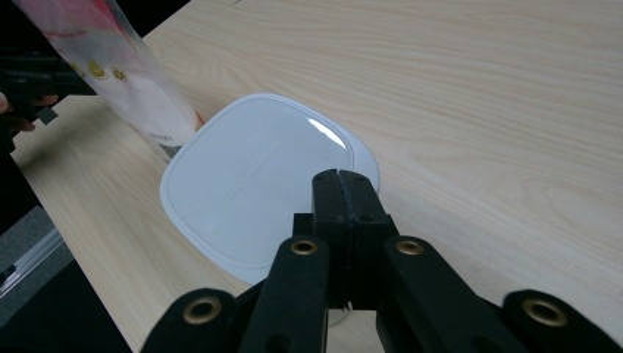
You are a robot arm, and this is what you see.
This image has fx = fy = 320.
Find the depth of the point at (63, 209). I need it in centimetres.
About 33.5 centimetres.
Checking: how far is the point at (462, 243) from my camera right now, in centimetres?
About 20.8 centimetres.
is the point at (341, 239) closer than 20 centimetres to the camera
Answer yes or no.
Yes.
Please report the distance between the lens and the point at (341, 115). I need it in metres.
About 0.302 metres.
